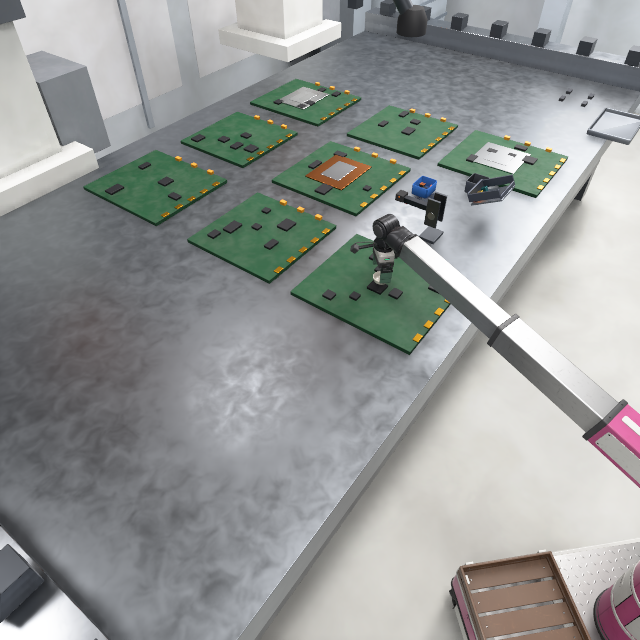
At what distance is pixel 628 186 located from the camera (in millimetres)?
4025

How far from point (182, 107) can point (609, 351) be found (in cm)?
371.6

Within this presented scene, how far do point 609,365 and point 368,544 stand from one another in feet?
5.371

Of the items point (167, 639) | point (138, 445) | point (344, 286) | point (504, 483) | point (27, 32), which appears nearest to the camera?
point (167, 639)

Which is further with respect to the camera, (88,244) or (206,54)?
(206,54)

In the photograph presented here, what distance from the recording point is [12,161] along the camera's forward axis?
2320 mm

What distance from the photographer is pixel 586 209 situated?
3.806 meters

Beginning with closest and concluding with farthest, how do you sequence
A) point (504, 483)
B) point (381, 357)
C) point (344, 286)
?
point (381, 357)
point (344, 286)
point (504, 483)

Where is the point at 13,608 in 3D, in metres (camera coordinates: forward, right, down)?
(1.058, -0.622, 0.585)

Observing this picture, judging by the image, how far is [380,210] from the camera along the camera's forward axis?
7.553 feet

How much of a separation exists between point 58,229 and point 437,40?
2969mm

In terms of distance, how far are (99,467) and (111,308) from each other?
25.34 inches

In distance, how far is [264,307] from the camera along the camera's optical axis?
187.1 centimetres

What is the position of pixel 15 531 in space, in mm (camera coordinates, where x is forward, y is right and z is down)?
(1307, -763, 530)

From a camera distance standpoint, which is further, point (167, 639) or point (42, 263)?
point (42, 263)

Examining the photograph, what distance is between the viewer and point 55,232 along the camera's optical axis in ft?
7.207

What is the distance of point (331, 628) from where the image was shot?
1.906 metres

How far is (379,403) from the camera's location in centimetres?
157.6

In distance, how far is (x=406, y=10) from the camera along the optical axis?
2042 millimetres

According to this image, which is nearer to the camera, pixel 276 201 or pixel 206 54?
pixel 276 201

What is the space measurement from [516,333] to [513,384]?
134.8 cm

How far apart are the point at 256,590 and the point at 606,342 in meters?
2.467

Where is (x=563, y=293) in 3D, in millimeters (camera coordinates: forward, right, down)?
(3171, 1481, -161)
